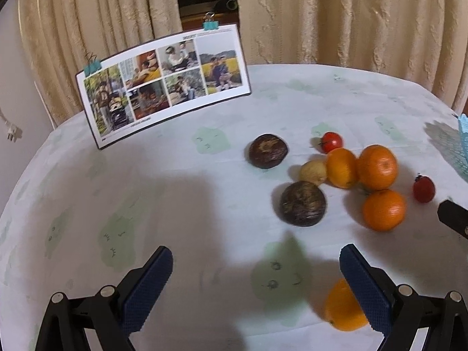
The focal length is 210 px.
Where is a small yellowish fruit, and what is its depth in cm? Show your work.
Pixel: (312, 171)
Endpoints: (298, 172), (326, 172)
Span in the image = 326 - 298 = 28 px
Physical span ≈ 2.6 cm
Depth = focal length × physical span / span in the image = 210 × 2.6 / 28 = 19.5 cm
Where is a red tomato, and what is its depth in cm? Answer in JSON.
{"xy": [331, 141], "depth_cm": 22.0}
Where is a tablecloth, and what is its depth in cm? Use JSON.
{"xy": [190, 201], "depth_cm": 19.3}
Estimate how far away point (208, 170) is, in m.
0.221
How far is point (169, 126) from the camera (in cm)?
29.5
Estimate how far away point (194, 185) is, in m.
0.207
